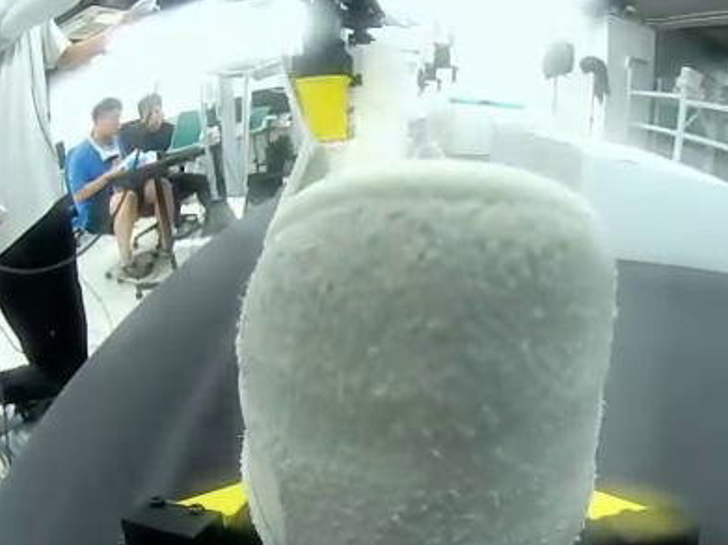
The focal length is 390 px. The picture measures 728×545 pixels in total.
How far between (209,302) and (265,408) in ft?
0.782

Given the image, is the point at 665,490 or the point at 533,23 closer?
the point at 665,490

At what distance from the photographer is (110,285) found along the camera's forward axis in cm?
232.5

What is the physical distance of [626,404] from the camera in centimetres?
15.4

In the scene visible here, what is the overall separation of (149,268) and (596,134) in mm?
4699

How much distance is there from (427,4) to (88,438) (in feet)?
5.902

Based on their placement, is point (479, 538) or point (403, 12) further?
point (403, 12)

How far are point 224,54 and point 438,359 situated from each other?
2.088 m

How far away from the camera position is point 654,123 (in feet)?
11.658

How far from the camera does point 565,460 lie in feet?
0.181

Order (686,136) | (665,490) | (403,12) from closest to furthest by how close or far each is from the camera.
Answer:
(665,490) < (403,12) < (686,136)

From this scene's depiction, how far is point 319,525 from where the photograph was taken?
0.058 m

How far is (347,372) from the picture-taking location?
0.056 meters

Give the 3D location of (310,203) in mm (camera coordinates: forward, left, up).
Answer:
(59, 8, 10)

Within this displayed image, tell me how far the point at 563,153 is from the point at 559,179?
2.7 centimetres

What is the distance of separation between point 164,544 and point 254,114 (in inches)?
151.09

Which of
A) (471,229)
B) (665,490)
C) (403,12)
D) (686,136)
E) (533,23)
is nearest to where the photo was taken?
(471,229)

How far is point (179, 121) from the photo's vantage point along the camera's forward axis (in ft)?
6.827

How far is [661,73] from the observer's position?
3381mm

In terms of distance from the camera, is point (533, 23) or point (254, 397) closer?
point (254, 397)

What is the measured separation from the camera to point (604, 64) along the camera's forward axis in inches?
138.55

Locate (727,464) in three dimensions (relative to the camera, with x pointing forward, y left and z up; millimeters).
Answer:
(106, -167, -81)

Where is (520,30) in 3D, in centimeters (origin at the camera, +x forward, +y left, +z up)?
(359.8, -160.2, 283.7)
